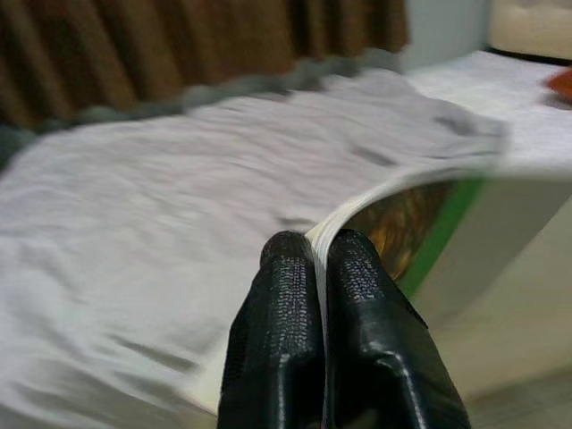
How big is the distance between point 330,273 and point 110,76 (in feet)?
3.922

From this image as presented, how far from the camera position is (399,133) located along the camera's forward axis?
84.8 cm

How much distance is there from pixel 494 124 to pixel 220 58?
81.3 cm

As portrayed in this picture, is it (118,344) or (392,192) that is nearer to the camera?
(392,192)

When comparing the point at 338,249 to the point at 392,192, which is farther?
the point at 392,192

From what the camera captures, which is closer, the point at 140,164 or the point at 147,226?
the point at 147,226

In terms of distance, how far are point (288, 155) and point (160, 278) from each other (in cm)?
44.3

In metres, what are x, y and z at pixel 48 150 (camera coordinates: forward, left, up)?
(1.071, 0.710, 0.188)

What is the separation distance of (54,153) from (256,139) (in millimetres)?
606

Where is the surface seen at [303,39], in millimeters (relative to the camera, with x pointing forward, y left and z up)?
(1136, -47, 547)

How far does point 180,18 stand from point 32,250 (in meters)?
0.791

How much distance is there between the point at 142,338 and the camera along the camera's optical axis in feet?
1.512

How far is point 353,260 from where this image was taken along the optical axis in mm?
76

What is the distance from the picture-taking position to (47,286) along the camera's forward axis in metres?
0.557

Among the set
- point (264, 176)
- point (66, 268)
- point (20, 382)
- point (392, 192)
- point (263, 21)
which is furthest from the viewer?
point (263, 21)

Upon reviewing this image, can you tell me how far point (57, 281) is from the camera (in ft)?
1.854

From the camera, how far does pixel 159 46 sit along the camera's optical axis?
1062 mm

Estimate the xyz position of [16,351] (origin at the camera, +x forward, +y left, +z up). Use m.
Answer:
(0.461, 0.346, -0.175)

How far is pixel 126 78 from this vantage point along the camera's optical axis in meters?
1.092

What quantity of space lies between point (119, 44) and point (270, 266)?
3.949ft

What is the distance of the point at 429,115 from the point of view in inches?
35.24

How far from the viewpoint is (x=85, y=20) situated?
973 millimetres

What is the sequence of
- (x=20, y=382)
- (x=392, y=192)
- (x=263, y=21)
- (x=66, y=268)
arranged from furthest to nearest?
(x=263, y=21)
(x=66, y=268)
(x=20, y=382)
(x=392, y=192)
